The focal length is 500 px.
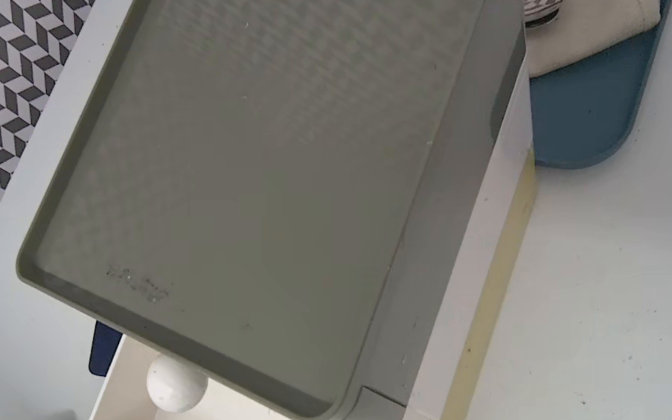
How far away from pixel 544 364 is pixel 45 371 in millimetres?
478

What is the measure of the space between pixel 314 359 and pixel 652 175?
302 millimetres

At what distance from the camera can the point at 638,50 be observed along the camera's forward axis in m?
0.402

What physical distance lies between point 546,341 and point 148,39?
298 mm

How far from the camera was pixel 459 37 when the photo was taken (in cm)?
18.8

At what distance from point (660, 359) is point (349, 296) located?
0.823 ft

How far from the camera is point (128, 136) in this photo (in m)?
0.240

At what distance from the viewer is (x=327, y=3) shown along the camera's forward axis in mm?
217

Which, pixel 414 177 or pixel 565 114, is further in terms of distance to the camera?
pixel 565 114

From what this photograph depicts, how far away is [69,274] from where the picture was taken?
0.730ft

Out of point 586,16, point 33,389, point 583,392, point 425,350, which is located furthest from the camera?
point 33,389

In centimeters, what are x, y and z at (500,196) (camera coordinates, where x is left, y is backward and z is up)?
(-8.4, -27.7, 0.4)

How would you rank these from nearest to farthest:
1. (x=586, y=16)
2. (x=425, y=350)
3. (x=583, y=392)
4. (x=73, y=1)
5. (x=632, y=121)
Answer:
(x=425, y=350), (x=583, y=392), (x=632, y=121), (x=586, y=16), (x=73, y=1)

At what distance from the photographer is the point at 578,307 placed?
0.347 metres

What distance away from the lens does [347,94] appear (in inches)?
7.77

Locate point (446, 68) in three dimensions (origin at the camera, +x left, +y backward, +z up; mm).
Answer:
(-37, -187, 44)

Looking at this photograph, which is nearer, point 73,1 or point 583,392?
point 583,392

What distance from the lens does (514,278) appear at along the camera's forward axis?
1.207 feet

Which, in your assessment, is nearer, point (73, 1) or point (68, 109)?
point (68, 109)

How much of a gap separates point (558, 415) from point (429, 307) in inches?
7.07

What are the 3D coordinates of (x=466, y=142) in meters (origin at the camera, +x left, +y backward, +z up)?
(-0.048, -0.204, 0.022)

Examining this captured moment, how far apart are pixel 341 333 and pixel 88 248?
0.445 ft

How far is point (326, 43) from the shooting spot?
0.210 metres
